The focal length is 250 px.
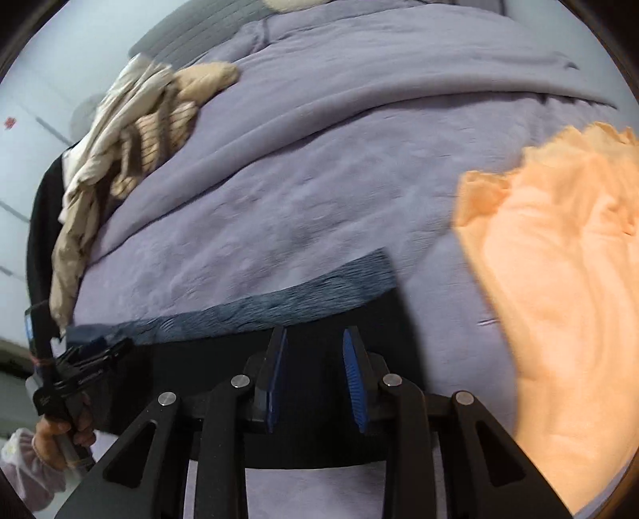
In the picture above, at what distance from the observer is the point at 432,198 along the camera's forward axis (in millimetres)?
208

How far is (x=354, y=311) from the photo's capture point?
204 mm

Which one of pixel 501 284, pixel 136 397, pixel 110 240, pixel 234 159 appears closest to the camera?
pixel 501 284

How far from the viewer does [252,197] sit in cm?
29.2

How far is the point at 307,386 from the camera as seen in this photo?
0.604 feet

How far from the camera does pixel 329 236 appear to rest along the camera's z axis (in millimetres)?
238

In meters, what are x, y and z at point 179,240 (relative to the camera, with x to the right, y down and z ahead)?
(-0.203, -0.045, 0.331)

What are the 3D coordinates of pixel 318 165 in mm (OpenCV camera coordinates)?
(6, -123, 269)

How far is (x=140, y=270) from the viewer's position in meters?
0.355

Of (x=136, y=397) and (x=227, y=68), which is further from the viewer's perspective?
(x=227, y=68)

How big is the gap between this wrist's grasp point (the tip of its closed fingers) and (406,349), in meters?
0.092

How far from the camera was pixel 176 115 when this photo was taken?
430 mm

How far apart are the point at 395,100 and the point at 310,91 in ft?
0.488

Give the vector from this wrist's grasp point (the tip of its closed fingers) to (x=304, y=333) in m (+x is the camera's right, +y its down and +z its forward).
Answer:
(-0.009, 0.018, 0.080)

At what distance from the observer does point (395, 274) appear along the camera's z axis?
0.671ft

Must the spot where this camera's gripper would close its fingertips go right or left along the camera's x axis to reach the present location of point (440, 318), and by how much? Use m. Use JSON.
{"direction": "right", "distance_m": 0.103}

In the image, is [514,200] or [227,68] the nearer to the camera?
[514,200]

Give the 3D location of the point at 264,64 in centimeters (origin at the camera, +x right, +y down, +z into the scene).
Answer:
(-14.4, -60.2, 51.8)

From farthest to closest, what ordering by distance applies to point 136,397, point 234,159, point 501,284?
point 234,159, point 136,397, point 501,284

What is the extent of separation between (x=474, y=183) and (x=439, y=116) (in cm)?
14.0

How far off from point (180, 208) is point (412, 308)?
0.374 metres

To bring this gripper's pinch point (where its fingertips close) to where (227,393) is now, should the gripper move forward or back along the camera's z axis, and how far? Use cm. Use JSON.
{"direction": "back", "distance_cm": 5.5}

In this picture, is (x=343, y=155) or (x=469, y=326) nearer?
(x=469, y=326)

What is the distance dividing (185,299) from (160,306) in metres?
0.066

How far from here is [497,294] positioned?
156mm

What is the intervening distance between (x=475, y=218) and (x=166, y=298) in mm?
403

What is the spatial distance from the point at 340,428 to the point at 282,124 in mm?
337
